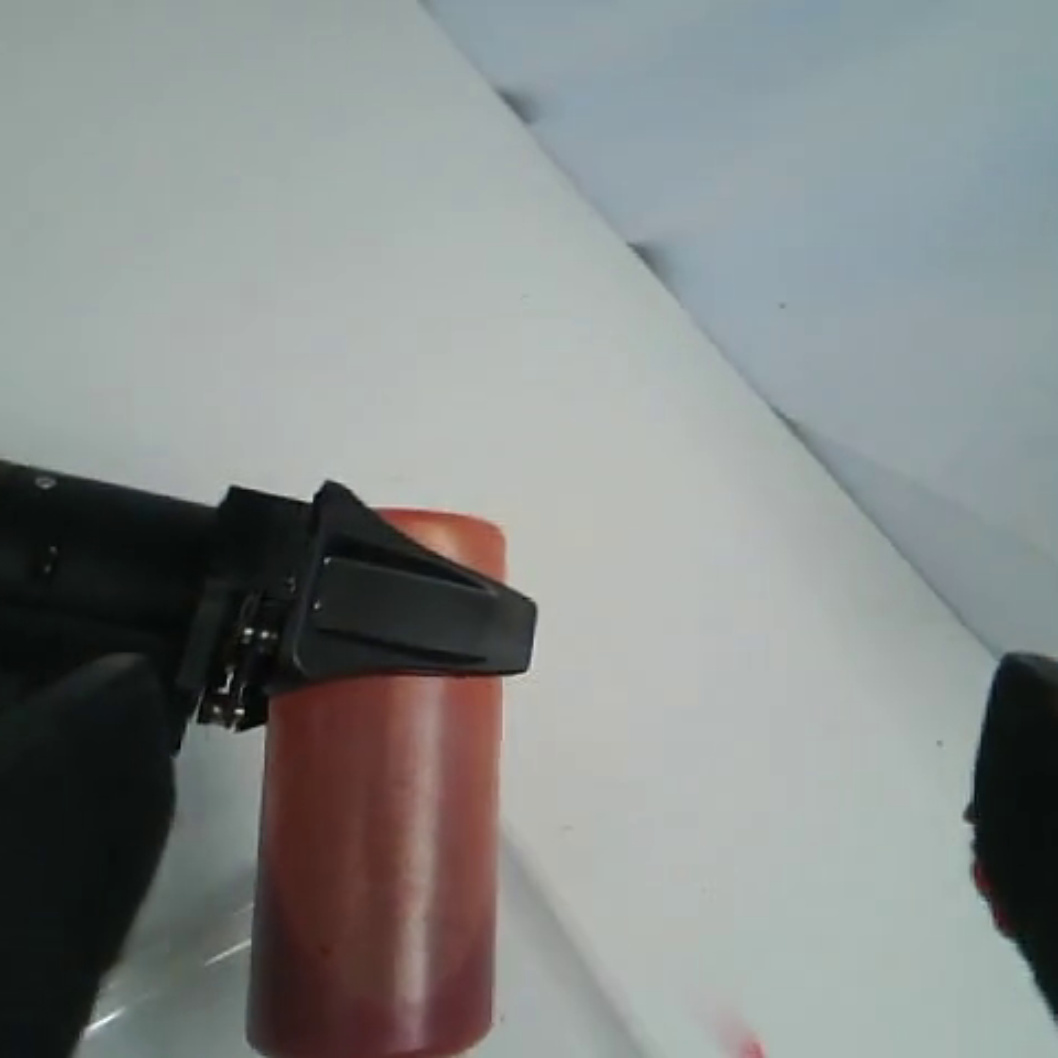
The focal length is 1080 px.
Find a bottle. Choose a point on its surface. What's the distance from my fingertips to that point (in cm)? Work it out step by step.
Where the fingertips would meet: at (571, 789), depth ~ 12.0 cm
Bottle: at (378, 838), depth ~ 29.5 cm
Ahead = object depth - fingertip depth = 29.5 - 12.0 = 17.5 cm
Right of the fingertips ~ -5.0 cm
Down from the fingertips ~ 6.2 cm
Total distance = sqrt(ahead**2 + right**2 + down**2) = sqrt(17.5**2 + (-5.0)**2 + 6.2**2) = 19.2 cm
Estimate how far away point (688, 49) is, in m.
0.724
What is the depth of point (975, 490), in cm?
63.9
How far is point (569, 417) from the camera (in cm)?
68.2
